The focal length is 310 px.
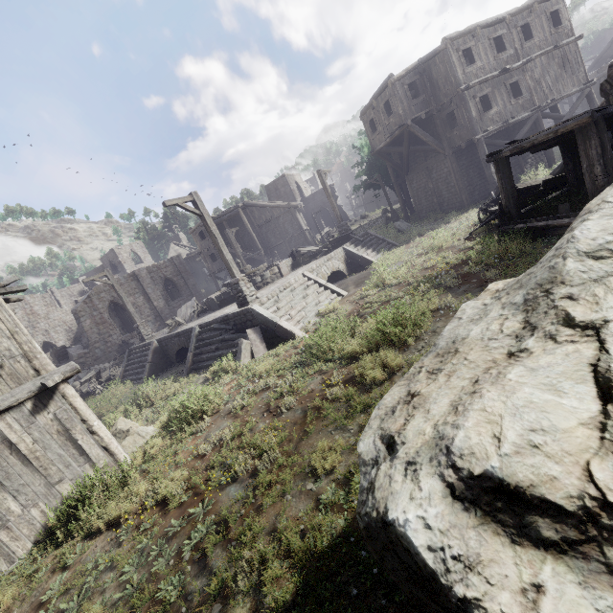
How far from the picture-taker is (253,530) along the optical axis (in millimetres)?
3857

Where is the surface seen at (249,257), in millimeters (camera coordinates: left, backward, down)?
(6595, -35469, -5708)

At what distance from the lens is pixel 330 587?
291 centimetres

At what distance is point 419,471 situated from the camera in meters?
1.41

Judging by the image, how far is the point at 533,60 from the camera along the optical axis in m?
18.8

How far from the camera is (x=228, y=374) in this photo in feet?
34.2

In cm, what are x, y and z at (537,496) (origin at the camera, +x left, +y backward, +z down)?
(-88, -116, 72)

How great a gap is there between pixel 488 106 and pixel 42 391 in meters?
24.7

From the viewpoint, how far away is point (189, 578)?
3.62 m

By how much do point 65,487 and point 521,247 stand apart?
12.6 meters

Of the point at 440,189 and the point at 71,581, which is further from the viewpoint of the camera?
the point at 440,189

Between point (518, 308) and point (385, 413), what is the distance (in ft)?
4.22

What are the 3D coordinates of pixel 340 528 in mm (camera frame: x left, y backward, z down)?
(-380, -3426, 2478)

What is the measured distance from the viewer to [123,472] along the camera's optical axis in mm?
6512

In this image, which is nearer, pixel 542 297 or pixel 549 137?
pixel 542 297

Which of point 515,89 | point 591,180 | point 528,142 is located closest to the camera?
point 591,180

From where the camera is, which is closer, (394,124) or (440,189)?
(394,124)

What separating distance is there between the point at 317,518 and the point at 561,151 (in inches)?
513

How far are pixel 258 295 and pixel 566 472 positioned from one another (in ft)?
38.9

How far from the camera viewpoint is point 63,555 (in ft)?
16.4

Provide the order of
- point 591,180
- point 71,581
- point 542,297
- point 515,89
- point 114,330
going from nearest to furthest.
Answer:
point 542,297
point 71,581
point 591,180
point 515,89
point 114,330

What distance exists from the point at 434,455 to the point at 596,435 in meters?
0.64

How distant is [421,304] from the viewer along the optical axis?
806cm
